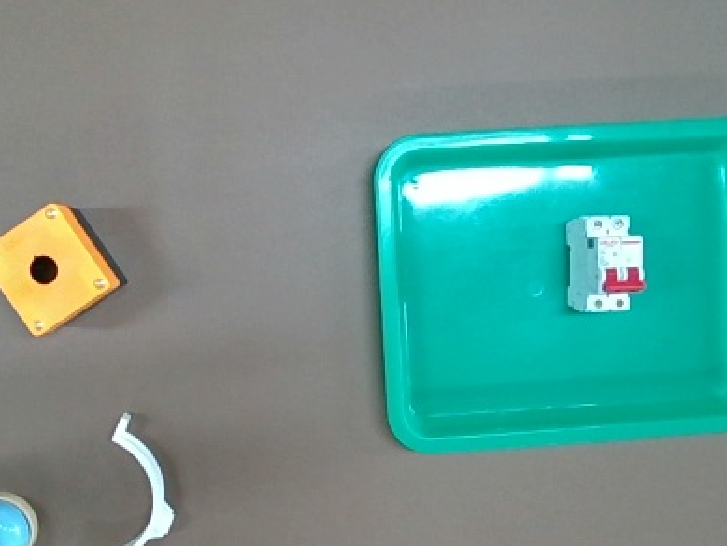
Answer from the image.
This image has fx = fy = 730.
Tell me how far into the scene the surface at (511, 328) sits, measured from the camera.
The surface at (511, 328) sits about 63.7 centimeters away.
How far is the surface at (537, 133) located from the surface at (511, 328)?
Approximately 16.5 centimeters.
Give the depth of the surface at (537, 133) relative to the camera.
61.0 centimeters.
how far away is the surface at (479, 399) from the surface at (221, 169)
About 29.8 centimeters.
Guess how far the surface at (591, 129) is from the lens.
Looks like 61.3 centimeters.
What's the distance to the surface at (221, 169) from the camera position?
Estimated at 61.1 centimeters.
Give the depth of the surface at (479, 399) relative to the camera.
Estimated at 63.6 centimeters.
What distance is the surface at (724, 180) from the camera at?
64.8 centimeters.
